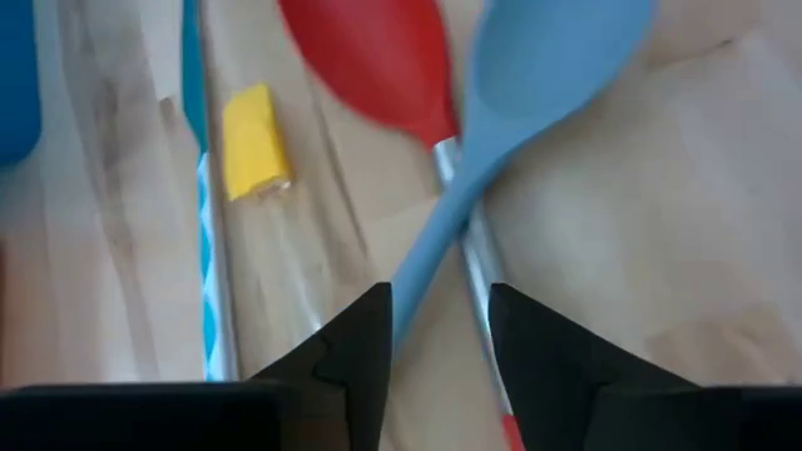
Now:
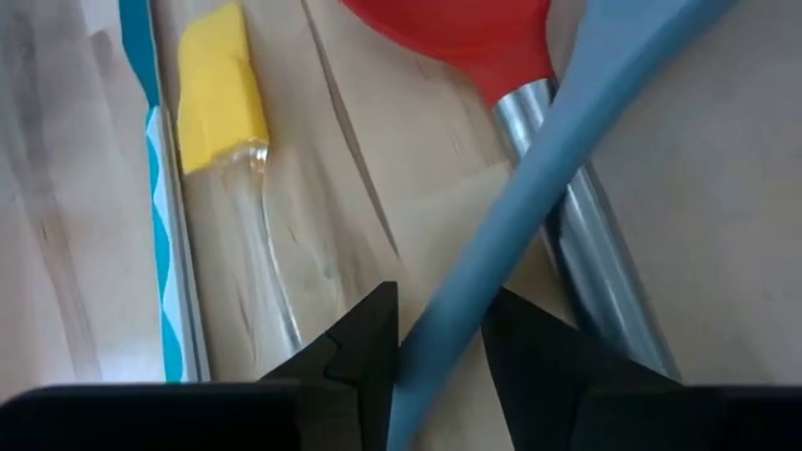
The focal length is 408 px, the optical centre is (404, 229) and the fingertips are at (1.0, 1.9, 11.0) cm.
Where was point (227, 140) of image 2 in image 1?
[261, 177]
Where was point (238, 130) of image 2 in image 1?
[268, 170]
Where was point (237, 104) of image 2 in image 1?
[268, 153]
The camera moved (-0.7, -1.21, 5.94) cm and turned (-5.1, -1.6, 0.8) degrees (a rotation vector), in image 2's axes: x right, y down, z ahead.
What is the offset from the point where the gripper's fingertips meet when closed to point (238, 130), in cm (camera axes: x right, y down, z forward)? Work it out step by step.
Same point in image 1: (268, 170)
Lens distortion: small
With the camera's turn undone = (268, 170) rotated by (5.1, 1.6, -0.8) degrees = (277, 135)
Parallax in x = 277 - 238 = 39 px
Pixels from centre = 277 - 404 = -127 px
Depth = (focal length * move right - pixels from centre * move ahead) / parallax = (408 * (-0.7) - (-127) * 5.94) / 39 = (-285.6 - (-754.38)) / 39 = 468.78 / 39 = 12.0 cm
Right of the camera = (x - centre x) * depth / focal length = (238 - 404) * 12.0 / 408 = -4.9 cm
Down from the camera = (y - centre y) * depth / focal length = (130 - 229) * 12.0 / 408 = -2.9 cm
From the fingertips = (right, down, depth) - fingertips = (-4.9, -2.9, 12.0) - (1.0, 1.9, 11.0) = (-5.9, -4.8, 1.0) cm
Between the fingers? no
